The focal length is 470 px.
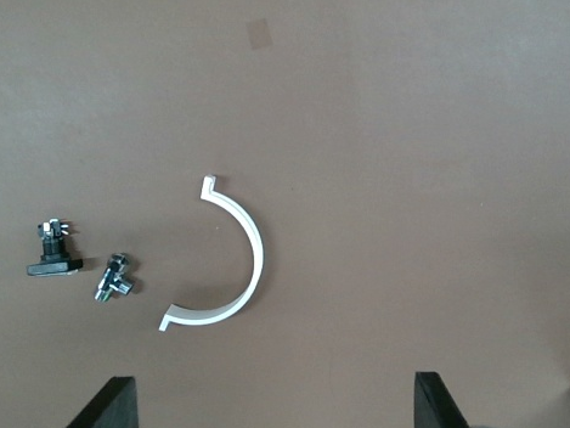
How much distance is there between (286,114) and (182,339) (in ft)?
0.99

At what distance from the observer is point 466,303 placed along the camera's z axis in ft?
1.81

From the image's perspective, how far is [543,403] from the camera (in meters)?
0.56

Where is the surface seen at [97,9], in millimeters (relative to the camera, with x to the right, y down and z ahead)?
(-207, -227, 526)

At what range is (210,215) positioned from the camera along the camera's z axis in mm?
558

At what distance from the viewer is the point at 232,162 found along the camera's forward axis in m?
0.55

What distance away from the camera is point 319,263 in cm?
55.8

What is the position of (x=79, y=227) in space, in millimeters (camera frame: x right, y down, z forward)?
(-245, 17, 574)

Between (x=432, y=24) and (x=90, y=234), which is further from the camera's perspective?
(x=90, y=234)

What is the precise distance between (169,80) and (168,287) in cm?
24.3

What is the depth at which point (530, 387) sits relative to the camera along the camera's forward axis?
0.56 metres

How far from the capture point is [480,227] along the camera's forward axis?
1.751 ft

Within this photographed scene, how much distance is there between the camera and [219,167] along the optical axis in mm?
547

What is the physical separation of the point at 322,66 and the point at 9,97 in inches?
14.27

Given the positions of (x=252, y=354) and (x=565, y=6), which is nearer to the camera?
(x=565, y=6)

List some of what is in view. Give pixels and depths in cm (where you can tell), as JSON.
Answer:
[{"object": "brown table", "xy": [462, 93], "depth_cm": 50.9}, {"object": "small metal fitting", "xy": [114, 277], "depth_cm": 57.0}, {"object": "white half-ring", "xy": [258, 254]}]

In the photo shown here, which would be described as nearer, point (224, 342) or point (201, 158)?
point (201, 158)

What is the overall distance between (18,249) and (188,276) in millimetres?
211
